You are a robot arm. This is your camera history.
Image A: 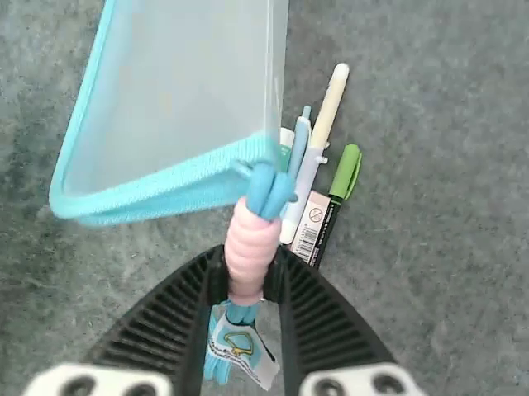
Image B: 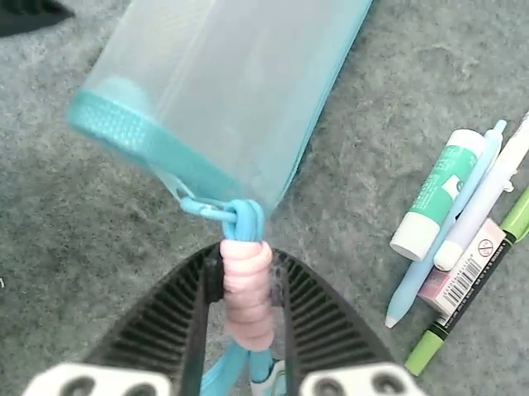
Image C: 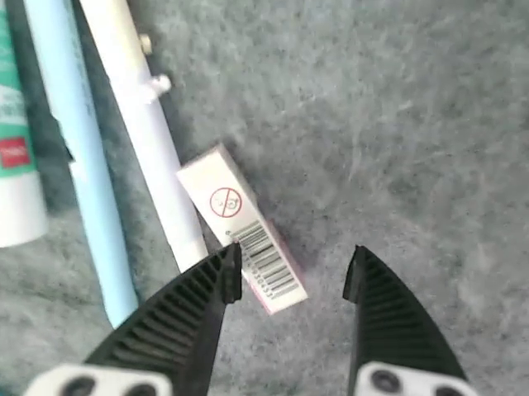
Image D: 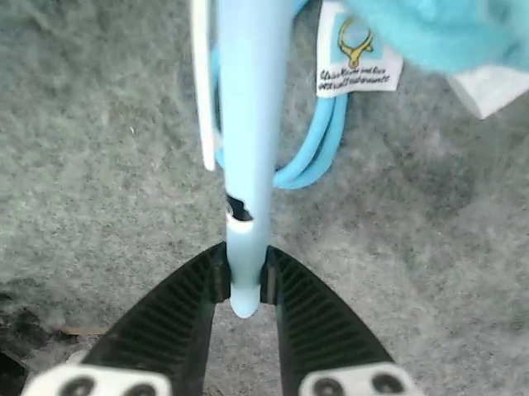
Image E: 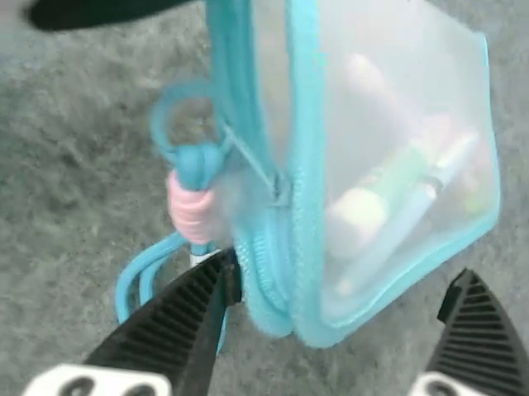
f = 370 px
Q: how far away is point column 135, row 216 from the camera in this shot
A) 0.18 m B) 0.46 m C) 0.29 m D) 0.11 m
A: A
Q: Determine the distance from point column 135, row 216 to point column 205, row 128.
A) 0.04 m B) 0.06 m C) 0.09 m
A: B
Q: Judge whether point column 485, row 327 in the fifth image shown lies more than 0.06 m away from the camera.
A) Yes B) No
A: A
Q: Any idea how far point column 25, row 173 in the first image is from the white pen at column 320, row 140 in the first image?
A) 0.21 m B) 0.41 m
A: A
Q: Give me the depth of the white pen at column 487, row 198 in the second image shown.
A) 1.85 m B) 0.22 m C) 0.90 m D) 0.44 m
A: B
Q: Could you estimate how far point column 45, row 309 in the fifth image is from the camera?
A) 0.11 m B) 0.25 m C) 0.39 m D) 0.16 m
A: D
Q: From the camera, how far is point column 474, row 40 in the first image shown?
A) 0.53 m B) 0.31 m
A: B
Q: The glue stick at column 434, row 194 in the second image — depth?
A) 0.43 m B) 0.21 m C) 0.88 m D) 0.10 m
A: B
